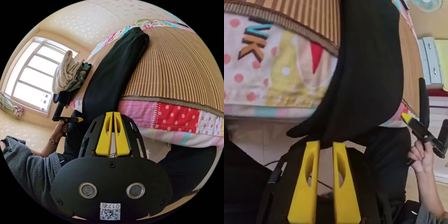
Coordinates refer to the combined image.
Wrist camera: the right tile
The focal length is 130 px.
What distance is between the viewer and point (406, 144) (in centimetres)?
56.8

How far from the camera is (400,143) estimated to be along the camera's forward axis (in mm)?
567

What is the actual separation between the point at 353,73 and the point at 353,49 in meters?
0.04

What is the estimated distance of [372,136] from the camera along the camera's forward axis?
24.45 inches

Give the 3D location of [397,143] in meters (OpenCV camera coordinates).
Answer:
(0.297, 0.135, 0.566)

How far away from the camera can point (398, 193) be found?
0.42m

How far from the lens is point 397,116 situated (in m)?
0.47

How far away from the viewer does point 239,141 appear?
2.050 feet

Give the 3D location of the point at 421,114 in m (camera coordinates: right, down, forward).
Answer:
(0.695, -0.014, 0.931)

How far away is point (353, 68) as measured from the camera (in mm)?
208

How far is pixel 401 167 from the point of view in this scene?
490 millimetres
